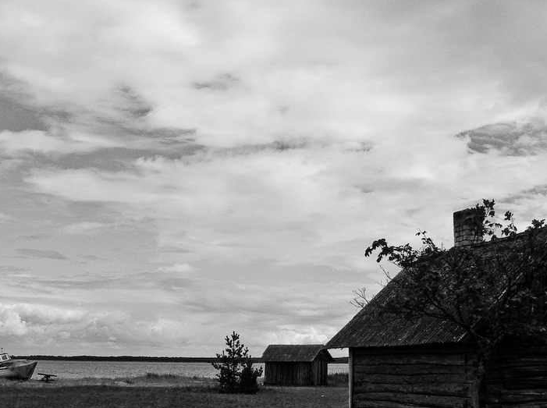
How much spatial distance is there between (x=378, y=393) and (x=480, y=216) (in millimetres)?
7897

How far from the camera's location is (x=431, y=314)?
1759cm

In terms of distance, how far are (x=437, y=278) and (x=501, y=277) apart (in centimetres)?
228

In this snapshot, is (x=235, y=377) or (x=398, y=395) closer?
(x=398, y=395)

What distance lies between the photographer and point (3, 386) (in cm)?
5223

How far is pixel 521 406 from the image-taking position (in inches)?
704

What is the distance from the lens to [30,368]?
6917 centimetres

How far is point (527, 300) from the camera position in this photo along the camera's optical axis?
17180mm

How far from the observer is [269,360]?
200 feet

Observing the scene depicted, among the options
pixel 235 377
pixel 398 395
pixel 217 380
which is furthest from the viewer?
pixel 217 380

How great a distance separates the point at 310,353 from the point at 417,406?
3973cm

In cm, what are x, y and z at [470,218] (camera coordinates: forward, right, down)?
(1855, 541, 40)

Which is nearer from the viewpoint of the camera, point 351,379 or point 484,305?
point 484,305

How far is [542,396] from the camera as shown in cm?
1821

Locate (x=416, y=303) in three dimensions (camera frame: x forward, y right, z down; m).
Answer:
(17.77, 3.77, 2.65)

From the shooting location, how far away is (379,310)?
24.6m

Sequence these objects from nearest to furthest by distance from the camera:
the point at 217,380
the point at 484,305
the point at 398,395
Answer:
the point at 484,305
the point at 398,395
the point at 217,380

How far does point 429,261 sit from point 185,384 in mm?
47089

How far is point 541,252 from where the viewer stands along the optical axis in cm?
1711

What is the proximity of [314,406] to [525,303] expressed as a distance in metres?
20.7

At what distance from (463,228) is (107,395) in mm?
26472

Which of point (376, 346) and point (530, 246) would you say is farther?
point (376, 346)

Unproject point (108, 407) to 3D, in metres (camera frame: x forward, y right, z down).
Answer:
(32.55, -7.95, 9.83)
